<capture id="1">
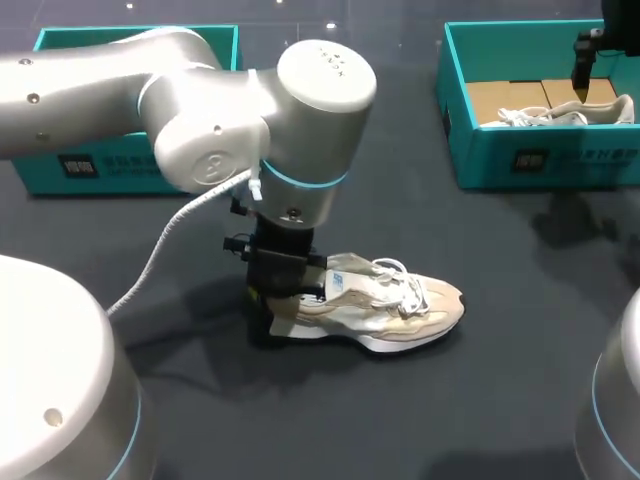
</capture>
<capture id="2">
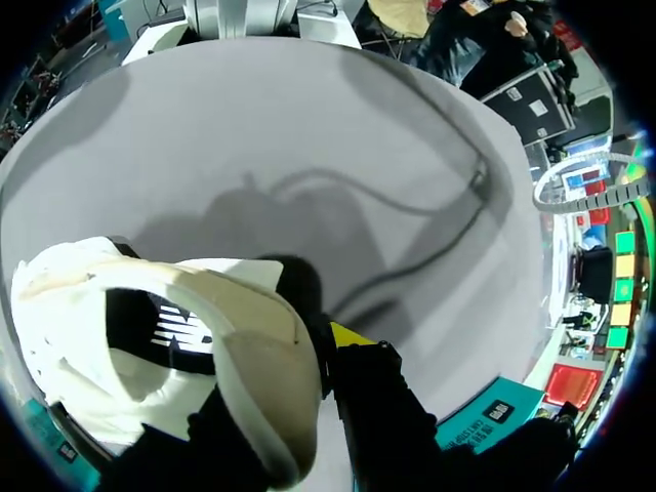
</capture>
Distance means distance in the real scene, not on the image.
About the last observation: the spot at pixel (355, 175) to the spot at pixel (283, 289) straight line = 12.8 cm
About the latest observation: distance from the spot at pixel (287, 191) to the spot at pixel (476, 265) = 27.5 cm
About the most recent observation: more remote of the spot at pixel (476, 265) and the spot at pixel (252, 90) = the spot at pixel (476, 265)
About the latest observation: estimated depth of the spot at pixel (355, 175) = 20.7 cm
